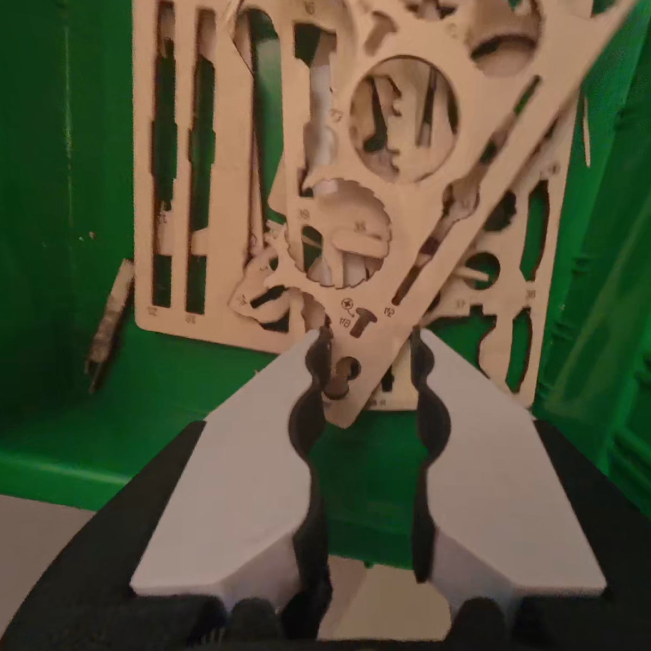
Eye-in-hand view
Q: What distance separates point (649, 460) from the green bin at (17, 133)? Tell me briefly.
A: Point (649, 460) and the green bin at (17, 133) are 8.0 inches apart.
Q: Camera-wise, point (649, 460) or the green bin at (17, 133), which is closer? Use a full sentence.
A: Of point (649, 460) and the green bin at (17, 133), the one in front from the camera's view is point (649, 460).
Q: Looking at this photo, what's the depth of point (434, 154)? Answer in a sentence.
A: The distance from the camera to point (434, 154) comes out to 5.5 inches.
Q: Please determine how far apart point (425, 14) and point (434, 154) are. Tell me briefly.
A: Point (425, 14) and point (434, 154) are 1.5 inches apart.
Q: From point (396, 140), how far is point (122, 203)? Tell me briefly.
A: The estimated distance from point (122, 203) to point (396, 140) is 4.0 inches.
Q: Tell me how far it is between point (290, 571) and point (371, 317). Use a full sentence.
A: A straight line from point (290, 571) to point (371, 317) would be 3.7 inches long.
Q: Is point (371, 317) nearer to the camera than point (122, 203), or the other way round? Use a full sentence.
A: Weighing point (122, 203) against point (371, 317) for camera distance, the nearer is point (371, 317).
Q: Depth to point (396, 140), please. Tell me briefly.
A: The depth of point (396, 140) is 5.6 inches.
